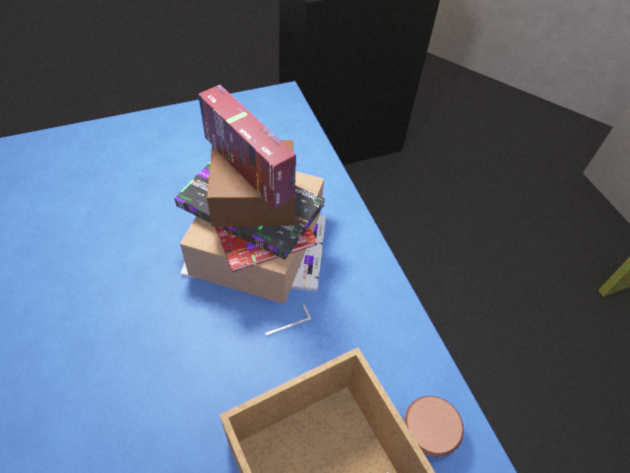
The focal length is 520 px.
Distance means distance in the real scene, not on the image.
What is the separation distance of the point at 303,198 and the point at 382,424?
1.187 ft

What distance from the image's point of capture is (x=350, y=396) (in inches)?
30.63

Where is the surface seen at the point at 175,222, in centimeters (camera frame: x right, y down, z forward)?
(-26.0, -2.7, 96.4)

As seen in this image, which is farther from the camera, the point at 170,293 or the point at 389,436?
the point at 170,293

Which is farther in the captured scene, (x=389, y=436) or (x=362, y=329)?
(x=362, y=329)

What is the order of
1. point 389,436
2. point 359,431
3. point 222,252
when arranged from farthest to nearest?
point 222,252
point 359,431
point 389,436

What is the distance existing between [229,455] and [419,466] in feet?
0.87

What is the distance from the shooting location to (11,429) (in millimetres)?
728

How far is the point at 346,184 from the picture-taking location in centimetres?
104.3

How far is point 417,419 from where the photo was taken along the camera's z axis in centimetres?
73.0

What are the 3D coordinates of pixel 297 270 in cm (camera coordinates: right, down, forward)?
(-3.0, 5.9, 89.8)

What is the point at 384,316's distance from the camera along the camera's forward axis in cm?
86.6

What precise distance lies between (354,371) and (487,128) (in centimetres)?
212.9

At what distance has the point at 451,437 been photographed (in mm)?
718

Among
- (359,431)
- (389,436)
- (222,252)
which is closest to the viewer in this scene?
(389,436)

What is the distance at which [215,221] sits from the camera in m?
0.78

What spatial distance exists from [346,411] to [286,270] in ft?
0.75

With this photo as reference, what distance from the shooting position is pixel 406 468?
0.67 metres

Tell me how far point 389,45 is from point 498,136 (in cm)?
90.1

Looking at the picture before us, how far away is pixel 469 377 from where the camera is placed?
1771 mm

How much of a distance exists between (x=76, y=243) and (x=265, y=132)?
45.0cm

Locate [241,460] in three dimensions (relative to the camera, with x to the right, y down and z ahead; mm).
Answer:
(-86, 263, 606)

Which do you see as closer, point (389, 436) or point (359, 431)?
point (389, 436)
